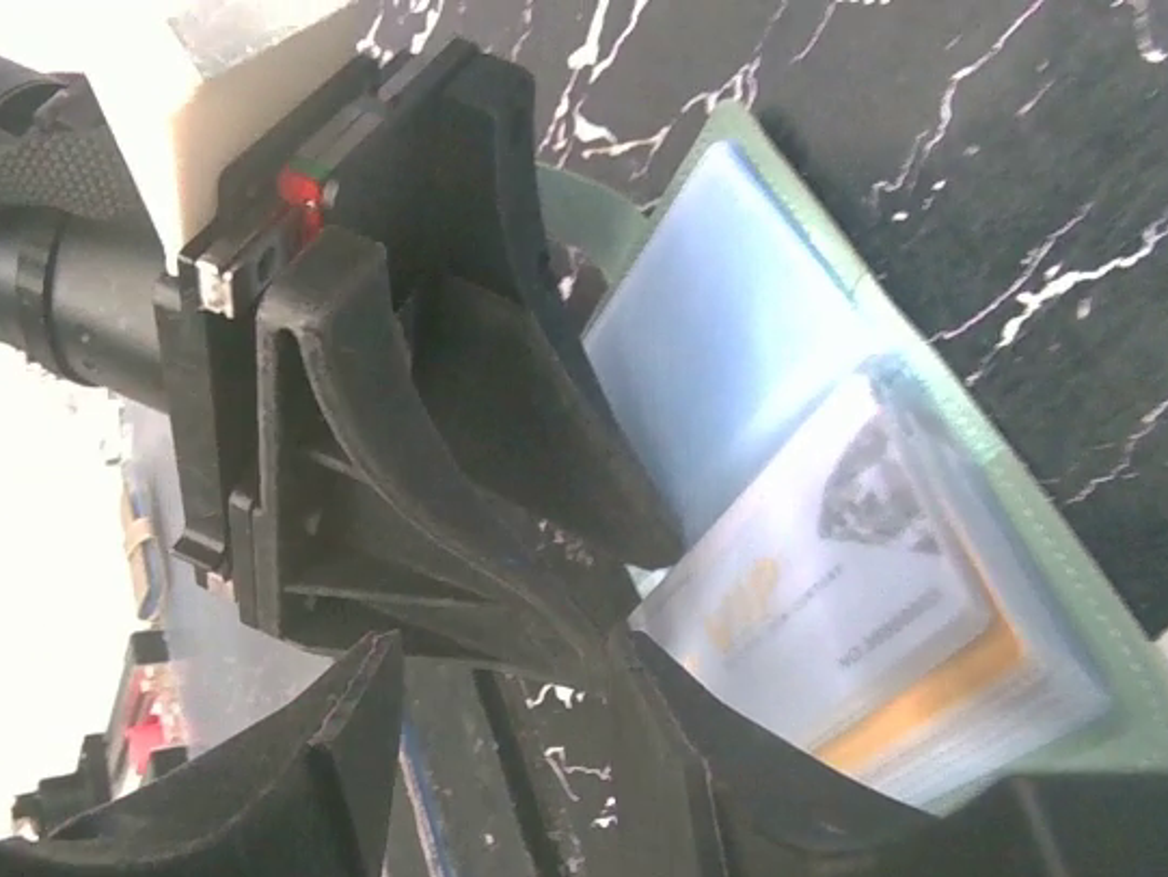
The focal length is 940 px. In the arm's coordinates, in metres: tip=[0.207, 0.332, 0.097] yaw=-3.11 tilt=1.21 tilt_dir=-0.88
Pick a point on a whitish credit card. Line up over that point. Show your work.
Whitish credit card: at (821, 599)
Spot straight below the gripper: (797, 615)
Error right in the picture ≈ 0.006 m
Error up in the picture ≈ 0.004 m
Picture right, in the arm's axes = (cos(yaw), sin(yaw)) = (cos(-3.11), sin(-3.11)) = (-1.000, -0.032)
Picture up, in the arm's axes = (-sin(yaw), cos(yaw)) = (0.032, -1.000)
Move = error right * picture right + error up * picture up = 0.006 * (-1.000, -0.032) + 0.004 * (0.032, -1.000) = (-0.006, -0.004) m
New position = tip + move = (0.207, 0.332) + (-0.006, -0.004) = (0.201, 0.328) m
Length of the move = sqrt((-0.006)^2 + (-0.004)^2) = 0.007 m
Lined up before the move (within 0.02 m)? 0.007 < 0.02, so yes
